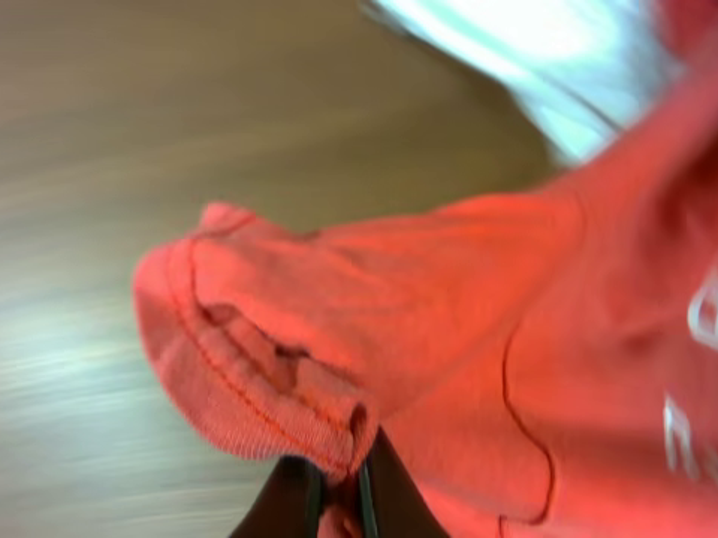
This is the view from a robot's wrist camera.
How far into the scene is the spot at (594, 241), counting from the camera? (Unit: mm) Somewhere near 277 mm.
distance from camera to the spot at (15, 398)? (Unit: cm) The camera is 31.2 cm from the spot at (15, 398).
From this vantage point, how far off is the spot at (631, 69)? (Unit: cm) Somewhere near 29.4 cm.
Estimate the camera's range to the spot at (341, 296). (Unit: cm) 28.4 cm.
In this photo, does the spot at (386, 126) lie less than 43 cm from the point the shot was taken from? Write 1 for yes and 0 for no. 1
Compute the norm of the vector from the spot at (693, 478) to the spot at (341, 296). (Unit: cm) My estimate is 20.2 cm.
